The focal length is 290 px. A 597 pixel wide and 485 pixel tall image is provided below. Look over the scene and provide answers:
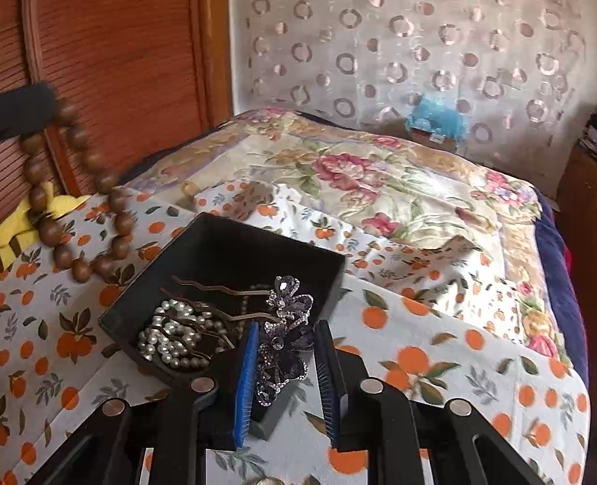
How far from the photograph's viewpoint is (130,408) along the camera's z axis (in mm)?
62

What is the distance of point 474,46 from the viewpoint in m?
1.22

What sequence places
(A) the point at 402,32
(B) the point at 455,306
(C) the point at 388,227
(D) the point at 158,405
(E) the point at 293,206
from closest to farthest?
(D) the point at 158,405 < (B) the point at 455,306 < (E) the point at 293,206 < (C) the point at 388,227 < (A) the point at 402,32

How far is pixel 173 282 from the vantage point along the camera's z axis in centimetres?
21.9

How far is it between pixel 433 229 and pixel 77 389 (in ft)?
2.75

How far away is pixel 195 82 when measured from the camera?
1.08 meters

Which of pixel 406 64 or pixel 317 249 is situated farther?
pixel 406 64

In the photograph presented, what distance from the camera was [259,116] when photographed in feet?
4.17

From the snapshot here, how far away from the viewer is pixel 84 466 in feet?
0.13

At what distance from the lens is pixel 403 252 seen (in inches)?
26.07

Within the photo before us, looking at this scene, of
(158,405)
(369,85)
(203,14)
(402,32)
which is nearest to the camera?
(158,405)

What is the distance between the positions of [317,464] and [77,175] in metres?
0.98

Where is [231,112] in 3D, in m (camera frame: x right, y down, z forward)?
(-0.523, -1.035, 2.137)

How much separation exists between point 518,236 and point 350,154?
2.289 ft

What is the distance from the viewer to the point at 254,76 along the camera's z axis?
1936mm

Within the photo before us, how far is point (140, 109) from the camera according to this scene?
34.55 inches

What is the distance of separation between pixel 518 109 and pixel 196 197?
6.090 ft

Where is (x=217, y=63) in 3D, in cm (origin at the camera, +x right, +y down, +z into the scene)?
(-56.2, -129.6, 178.0)

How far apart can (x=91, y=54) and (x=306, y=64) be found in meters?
1.48

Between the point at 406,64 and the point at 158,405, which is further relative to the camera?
the point at 406,64

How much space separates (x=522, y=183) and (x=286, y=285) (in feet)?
4.37

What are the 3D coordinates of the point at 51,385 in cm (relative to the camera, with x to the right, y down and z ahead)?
(-21.1, 12.0, 16.2)

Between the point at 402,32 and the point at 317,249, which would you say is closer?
the point at 317,249
